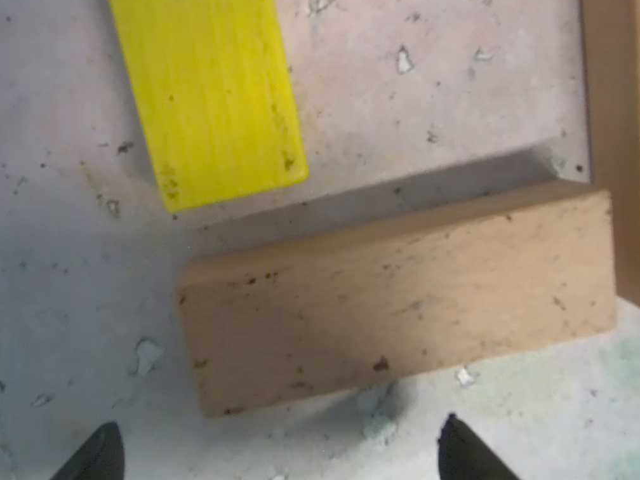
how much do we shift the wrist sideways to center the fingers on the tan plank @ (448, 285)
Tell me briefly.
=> 0.033 meters to the right, approximately.
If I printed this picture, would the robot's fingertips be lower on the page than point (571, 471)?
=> No.
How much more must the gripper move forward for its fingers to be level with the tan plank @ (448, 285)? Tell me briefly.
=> 0.006 meters in the pointing direction.
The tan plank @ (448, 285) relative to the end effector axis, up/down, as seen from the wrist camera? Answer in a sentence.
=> It's 0.032 meters up.
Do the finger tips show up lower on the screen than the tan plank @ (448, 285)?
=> Yes.
